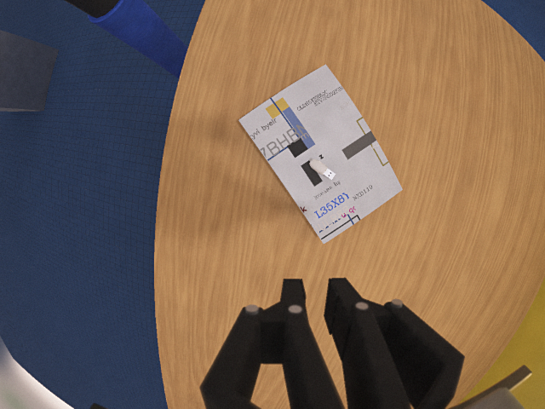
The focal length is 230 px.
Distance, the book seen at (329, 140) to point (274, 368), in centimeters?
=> Roughly 40.5 centimeters.
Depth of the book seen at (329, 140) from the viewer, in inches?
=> 10.0 inches, roughly.
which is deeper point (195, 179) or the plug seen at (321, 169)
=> Point (195, 179) is more distant.
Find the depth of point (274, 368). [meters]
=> Around 0.370 meters.
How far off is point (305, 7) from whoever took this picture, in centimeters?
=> The camera is 24.3 centimeters from point (305, 7).
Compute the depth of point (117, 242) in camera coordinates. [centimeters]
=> 105.5 centimeters from the camera.
